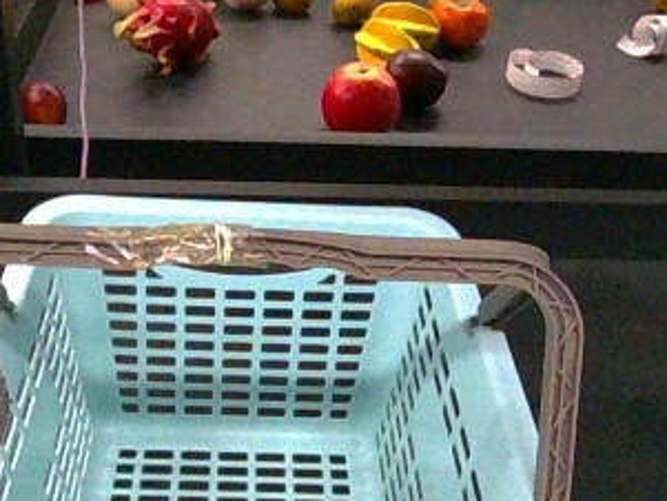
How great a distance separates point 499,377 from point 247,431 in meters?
0.27

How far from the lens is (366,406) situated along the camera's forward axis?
0.71 meters

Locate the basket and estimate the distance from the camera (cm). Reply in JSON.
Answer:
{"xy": [224, 329], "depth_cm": 68.1}

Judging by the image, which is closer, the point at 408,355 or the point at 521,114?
the point at 408,355

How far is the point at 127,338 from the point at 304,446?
163 millimetres

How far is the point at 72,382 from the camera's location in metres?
0.64

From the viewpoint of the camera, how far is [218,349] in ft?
2.26

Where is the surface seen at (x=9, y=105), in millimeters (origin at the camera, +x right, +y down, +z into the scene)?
(-322, -144, 853)

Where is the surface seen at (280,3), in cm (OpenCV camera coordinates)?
(-8.8, -40.6, 143.5)

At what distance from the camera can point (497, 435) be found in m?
0.48

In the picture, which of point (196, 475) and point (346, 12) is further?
point (346, 12)

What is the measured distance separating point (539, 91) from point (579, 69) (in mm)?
77

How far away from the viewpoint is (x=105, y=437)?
69.2 centimetres

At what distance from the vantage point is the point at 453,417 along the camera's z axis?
547 mm

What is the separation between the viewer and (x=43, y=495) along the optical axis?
1.802 feet

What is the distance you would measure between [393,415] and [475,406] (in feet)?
0.56

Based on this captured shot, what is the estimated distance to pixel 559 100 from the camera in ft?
4.12
